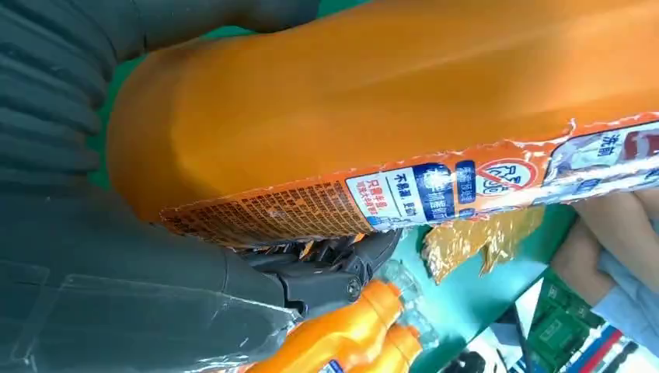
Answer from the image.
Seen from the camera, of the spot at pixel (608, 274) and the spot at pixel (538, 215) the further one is the spot at pixel (608, 274).
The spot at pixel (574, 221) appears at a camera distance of 690 mm.
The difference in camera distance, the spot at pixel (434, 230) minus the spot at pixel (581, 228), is -270 mm.
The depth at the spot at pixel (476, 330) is 680 mm.
